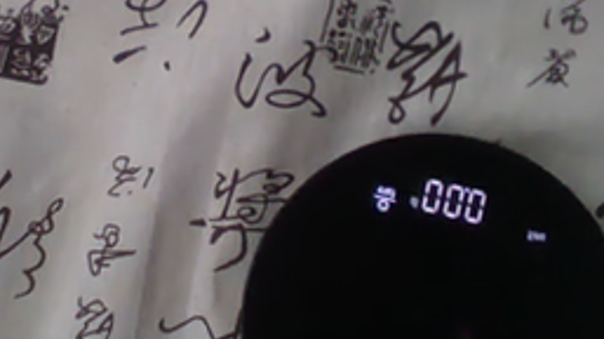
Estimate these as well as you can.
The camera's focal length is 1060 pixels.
[request] What depth does the camera see the point at (x=297, y=78) at?
1. 817 mm
2. 421 mm
[reply] 2. 421 mm
[request] What depth does the camera see the point at (x=304, y=67) at?
1. 292 mm
2. 420 mm
3. 202 mm
4. 140 mm
[reply] 2. 420 mm
[request] What depth does the camera see the point at (x=74, y=220) at?
1. 243 mm
2. 83 mm
3. 142 mm
4. 416 mm
[reply] 4. 416 mm
